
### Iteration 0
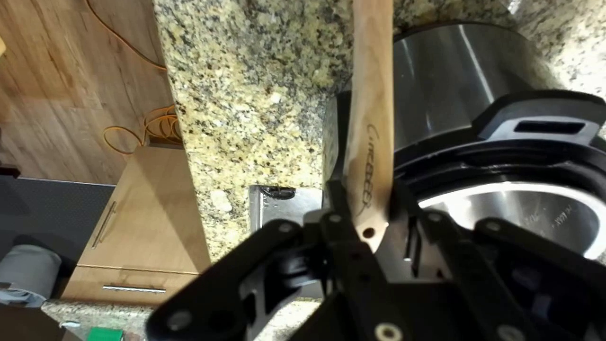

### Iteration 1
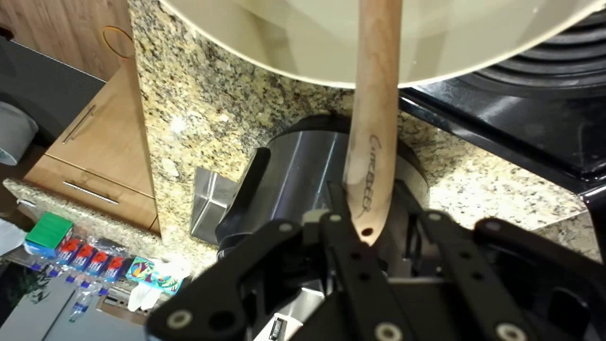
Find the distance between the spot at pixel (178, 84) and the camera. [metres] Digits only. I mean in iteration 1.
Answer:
0.473
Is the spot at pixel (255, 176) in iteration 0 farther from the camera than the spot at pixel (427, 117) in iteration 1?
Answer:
Yes.
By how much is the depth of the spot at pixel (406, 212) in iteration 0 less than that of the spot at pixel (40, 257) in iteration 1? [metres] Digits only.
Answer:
1.299
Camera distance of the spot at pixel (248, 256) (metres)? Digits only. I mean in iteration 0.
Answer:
0.104
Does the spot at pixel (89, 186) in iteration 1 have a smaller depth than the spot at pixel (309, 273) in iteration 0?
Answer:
No.
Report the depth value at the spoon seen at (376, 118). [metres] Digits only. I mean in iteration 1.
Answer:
0.159
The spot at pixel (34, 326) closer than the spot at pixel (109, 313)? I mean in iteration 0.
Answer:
No.
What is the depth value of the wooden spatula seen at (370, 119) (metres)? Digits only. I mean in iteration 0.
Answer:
0.160
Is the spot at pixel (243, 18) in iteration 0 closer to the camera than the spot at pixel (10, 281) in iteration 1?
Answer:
Yes.
